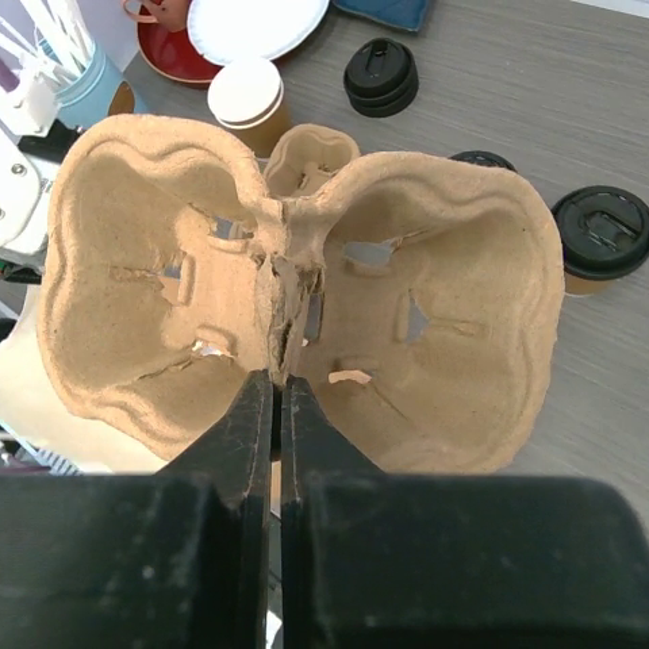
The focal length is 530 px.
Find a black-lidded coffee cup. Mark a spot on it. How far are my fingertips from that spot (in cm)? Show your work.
Where the fingertips would meet: at (277, 387), depth: about 14.9 cm
Black-lidded coffee cup: at (607, 229), depth: about 45.3 cm
Ahead = object depth - fingertip depth = 45.3 - 14.9 = 30.4 cm
Right of the fingertips: about 28.0 cm
Down from the fingertips: about -10.0 cm
Straight-line distance = sqrt(ahead^2 + right^2 + down^2) = sqrt(30.4^2 + 28.0^2 + (-10.0)^2) = 42.5 cm
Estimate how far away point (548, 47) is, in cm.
62.9
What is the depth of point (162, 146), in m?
0.156
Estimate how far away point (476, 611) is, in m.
0.030
